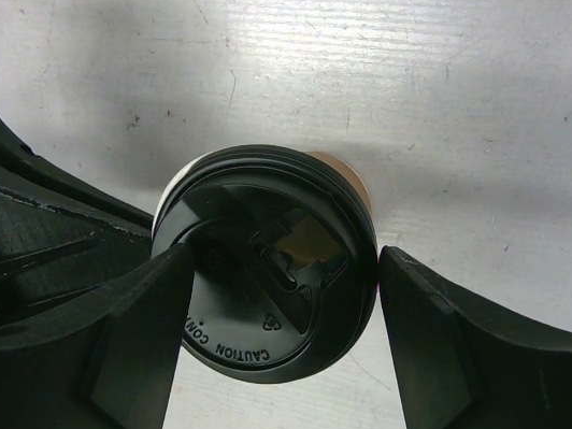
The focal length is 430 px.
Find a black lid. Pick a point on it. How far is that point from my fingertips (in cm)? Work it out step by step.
Where the fingertips would meet: pixel (283, 255), depth ≈ 14.9 cm
Black lid: pixel (276, 227), depth ≈ 13.9 cm
Forward = object depth - fingertip depth = 13.9 - 14.9 = -1.0 cm
Right of the fingertips ≈ -0.2 cm
Down from the fingertips ≈ -1.0 cm
Distance = sqrt(forward^2 + right^2 + down^2) = sqrt((-1.0)^2 + (-0.2)^2 + (-1.0)^2) = 1.4 cm
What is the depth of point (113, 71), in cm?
26.1
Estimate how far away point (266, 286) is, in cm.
14.5
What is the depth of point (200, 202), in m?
0.143
